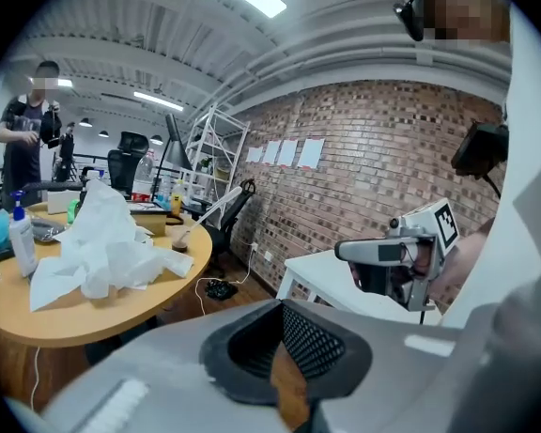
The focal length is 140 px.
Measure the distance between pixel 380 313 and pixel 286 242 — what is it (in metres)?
1.02

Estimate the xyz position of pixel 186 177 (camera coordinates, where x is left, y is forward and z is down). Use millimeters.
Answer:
(1441, 2231, -677)

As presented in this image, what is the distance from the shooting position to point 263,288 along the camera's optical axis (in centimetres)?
147.8

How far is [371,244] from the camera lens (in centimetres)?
14.0

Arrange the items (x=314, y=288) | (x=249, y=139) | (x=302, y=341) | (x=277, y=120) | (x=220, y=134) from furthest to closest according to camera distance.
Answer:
(x=220, y=134) → (x=249, y=139) → (x=277, y=120) → (x=314, y=288) → (x=302, y=341)

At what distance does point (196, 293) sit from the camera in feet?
3.65

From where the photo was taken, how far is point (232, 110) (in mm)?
2749

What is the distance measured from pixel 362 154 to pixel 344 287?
38.74 inches

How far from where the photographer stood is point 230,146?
2.43 m

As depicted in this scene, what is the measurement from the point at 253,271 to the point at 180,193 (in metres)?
1.25

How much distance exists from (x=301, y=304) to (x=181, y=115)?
5528mm

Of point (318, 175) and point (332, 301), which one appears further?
point (318, 175)

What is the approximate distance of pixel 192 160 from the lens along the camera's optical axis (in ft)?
7.34

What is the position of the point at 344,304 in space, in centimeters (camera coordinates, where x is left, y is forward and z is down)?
(-25.9, 40.8, 30.9)

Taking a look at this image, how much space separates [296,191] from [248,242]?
0.89m

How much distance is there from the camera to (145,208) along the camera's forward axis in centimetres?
44.0

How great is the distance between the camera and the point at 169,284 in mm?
282

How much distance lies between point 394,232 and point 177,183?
0.92m

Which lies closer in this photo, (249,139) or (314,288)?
(314,288)

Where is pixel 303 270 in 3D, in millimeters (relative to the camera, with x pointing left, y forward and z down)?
(-140, 558, 229)

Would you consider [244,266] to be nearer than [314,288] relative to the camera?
No

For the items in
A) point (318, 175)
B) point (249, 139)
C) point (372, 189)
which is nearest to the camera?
point (372, 189)

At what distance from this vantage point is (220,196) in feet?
7.54
